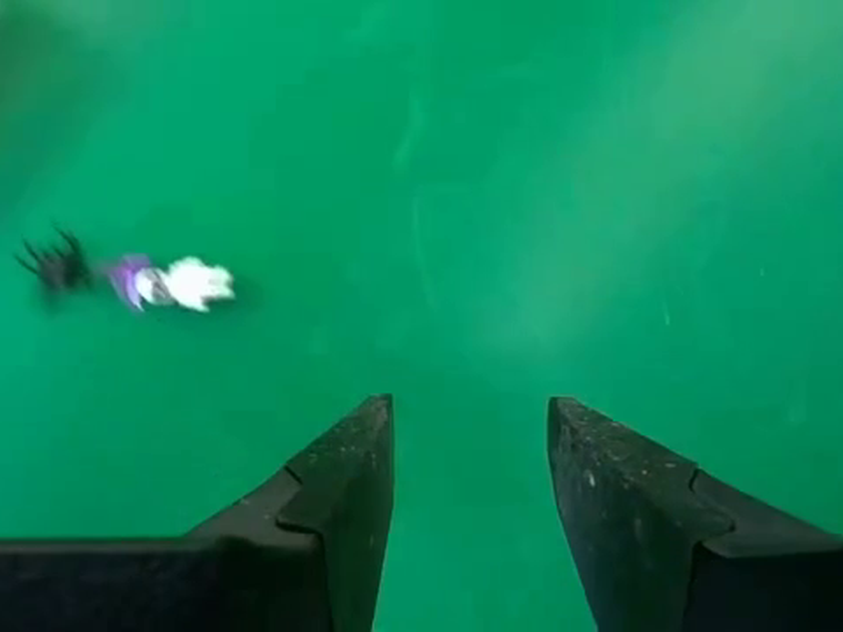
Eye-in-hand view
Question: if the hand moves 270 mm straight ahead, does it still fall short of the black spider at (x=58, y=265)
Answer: no

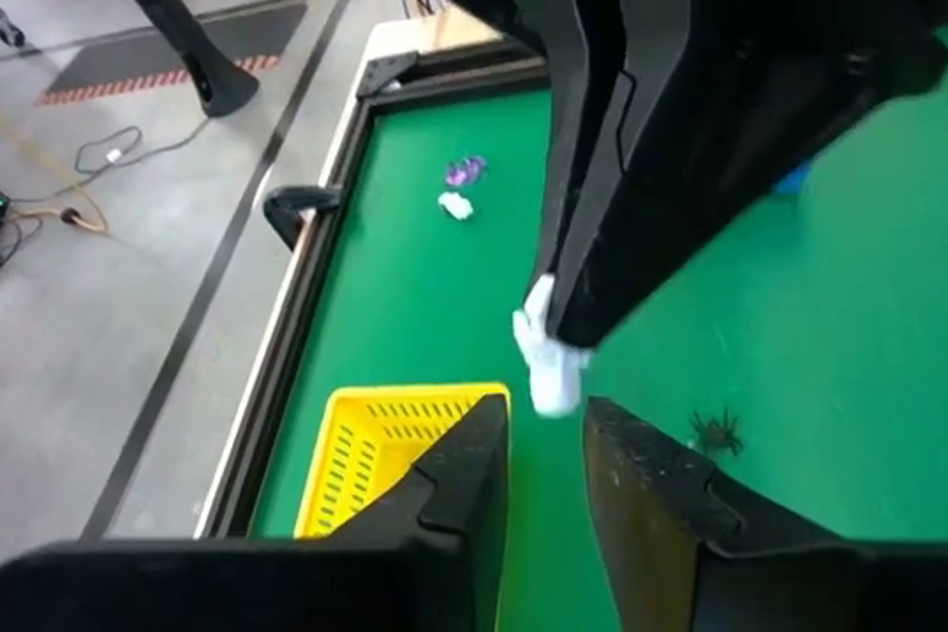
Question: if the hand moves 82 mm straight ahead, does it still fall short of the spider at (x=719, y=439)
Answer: yes

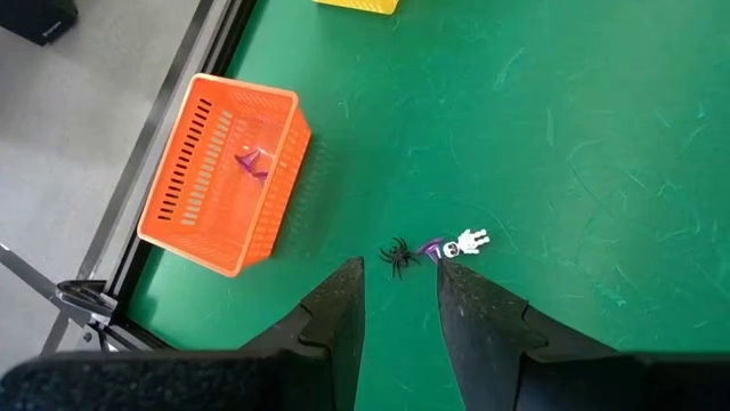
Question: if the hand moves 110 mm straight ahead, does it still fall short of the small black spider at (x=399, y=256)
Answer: yes

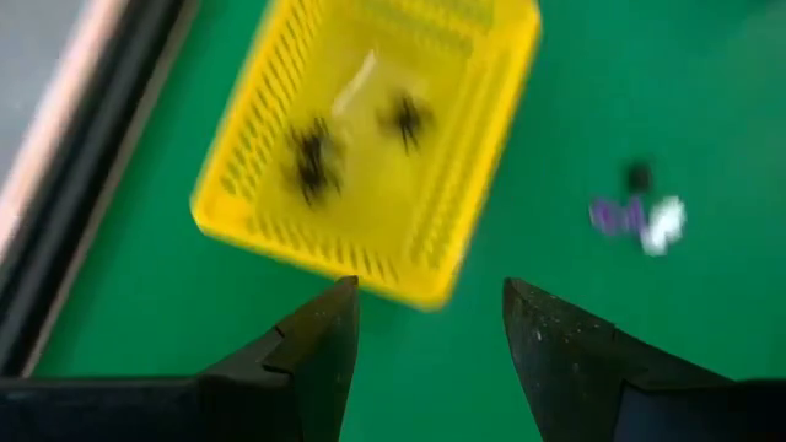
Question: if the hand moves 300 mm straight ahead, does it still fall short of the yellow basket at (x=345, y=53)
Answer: no

